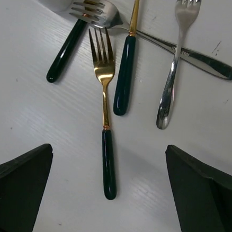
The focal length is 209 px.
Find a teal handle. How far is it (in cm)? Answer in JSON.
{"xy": [124, 71], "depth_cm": 21.9}
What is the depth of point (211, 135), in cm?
21.6
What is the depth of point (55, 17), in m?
0.236
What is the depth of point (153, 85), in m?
0.222
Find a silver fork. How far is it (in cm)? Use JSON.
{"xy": [175, 65], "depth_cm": 21.3}
